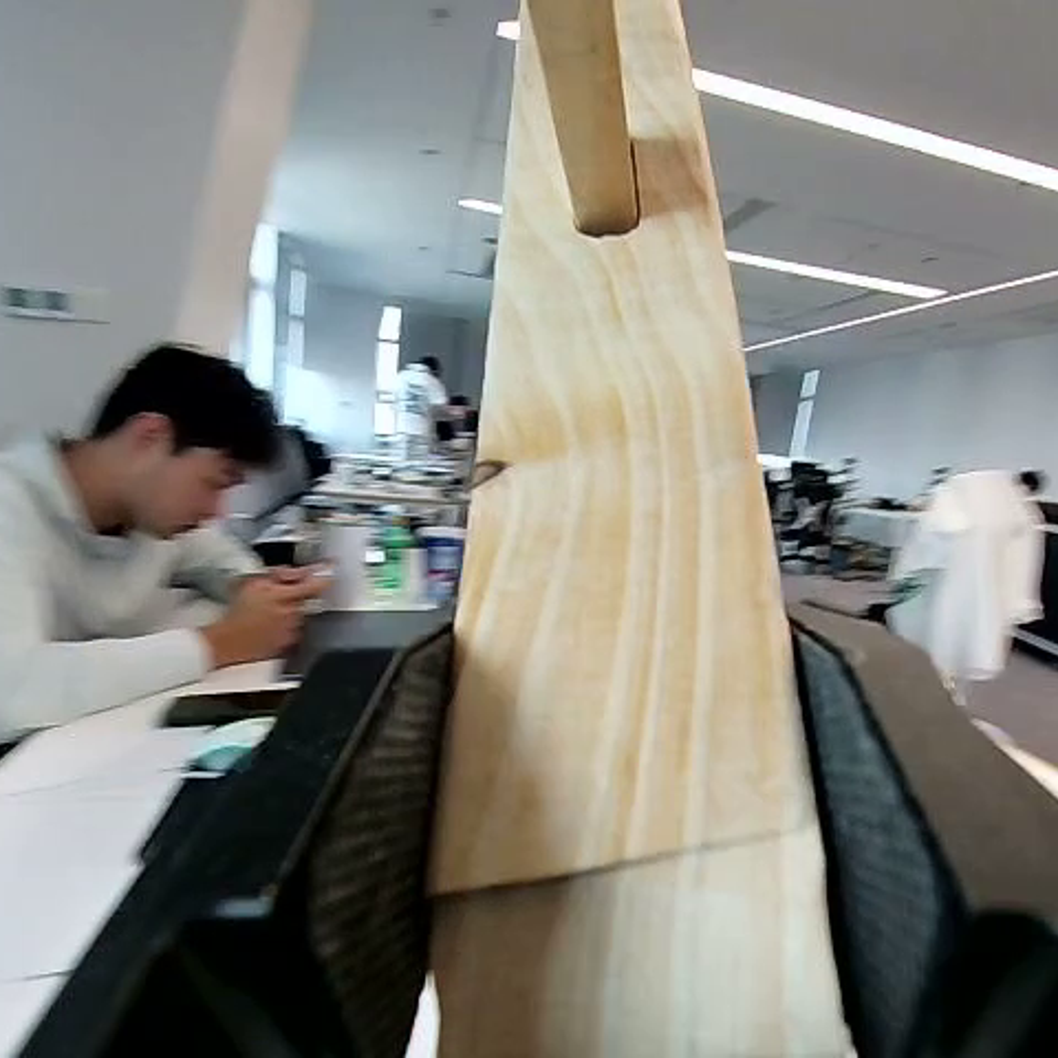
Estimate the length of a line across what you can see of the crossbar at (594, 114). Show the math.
Actual span: about 1.1 cm
Edges: (551, 121), (625, 110)
Span in the image = sqrt((625 - 551)^2 + (121 - 110)^2) = 75 px
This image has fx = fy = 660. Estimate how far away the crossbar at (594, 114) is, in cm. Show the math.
Depth = focal length * actual span / span in the image = 660 * 1.1 / 75 = 9.7 cm
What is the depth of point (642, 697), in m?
0.078
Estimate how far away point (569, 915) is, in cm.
7.0
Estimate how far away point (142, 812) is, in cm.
59.2
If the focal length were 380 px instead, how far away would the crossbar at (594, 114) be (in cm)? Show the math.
Depth = focal length * actual span / span in the image = 380 * 1.1 / 75 = 5.6 cm
